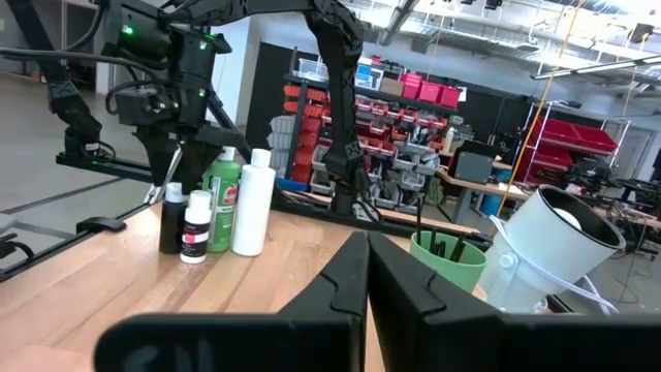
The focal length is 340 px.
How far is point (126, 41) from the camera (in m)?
0.365
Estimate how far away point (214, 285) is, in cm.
42.9
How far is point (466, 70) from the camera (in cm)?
456.2
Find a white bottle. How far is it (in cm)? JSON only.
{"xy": [258, 175], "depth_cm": 48.5}
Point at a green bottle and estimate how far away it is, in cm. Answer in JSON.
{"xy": [223, 172], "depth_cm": 47.4}
